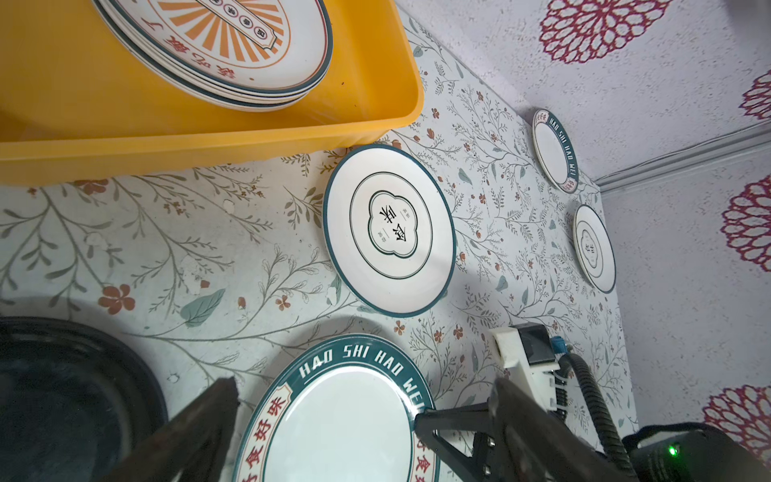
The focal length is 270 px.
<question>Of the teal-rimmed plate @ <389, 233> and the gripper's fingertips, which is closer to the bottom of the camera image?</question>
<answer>The gripper's fingertips.</answer>
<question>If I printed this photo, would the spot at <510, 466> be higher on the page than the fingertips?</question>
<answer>No.</answer>
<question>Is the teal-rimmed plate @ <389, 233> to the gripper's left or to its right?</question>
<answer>Right.</answer>
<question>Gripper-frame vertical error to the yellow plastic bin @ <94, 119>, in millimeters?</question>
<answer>Up: 74 mm.</answer>
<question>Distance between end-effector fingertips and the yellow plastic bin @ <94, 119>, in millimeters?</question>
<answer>244 mm.</answer>
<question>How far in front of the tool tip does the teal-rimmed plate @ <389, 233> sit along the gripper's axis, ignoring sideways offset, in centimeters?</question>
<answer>21.1 cm.</answer>
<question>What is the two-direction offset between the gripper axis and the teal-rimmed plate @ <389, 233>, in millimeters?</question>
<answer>Right: 33 mm, then down: 43 mm.</answer>
